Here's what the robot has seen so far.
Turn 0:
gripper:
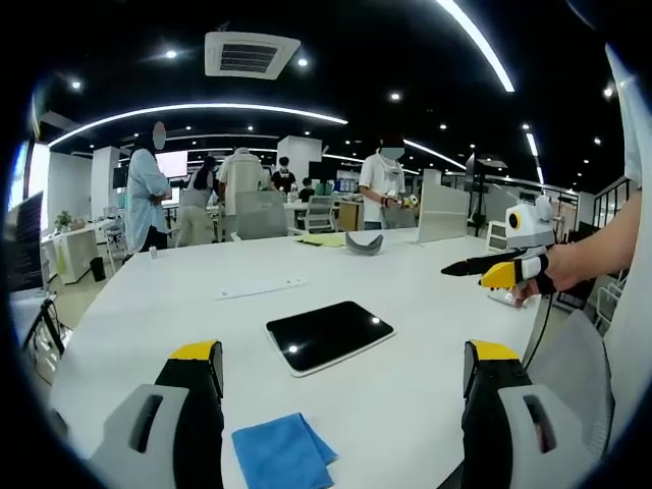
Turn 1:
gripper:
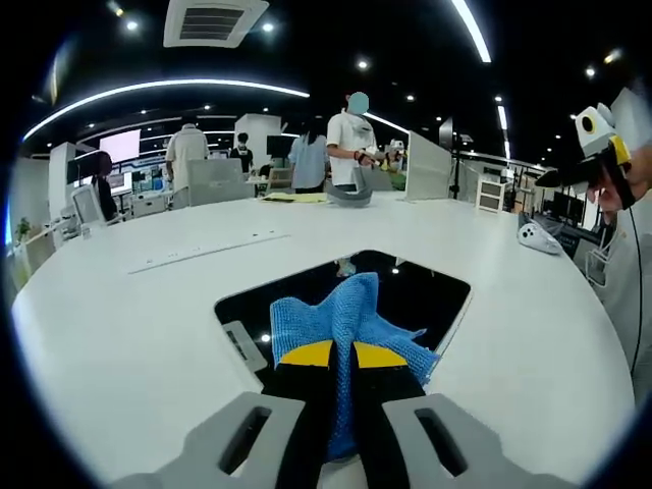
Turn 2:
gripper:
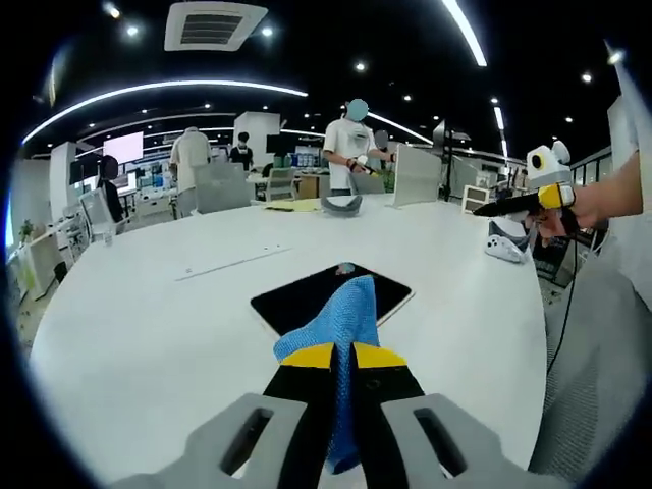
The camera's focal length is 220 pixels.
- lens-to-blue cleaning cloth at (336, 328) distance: 0.4 ft
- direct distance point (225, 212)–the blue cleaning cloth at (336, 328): 3.1 ft
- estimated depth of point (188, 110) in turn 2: 11.7 ft
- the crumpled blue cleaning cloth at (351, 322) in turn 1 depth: 0.4 ft
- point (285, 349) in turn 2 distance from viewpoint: 0.4 ft
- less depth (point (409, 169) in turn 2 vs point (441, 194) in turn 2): point (409, 169) in turn 2
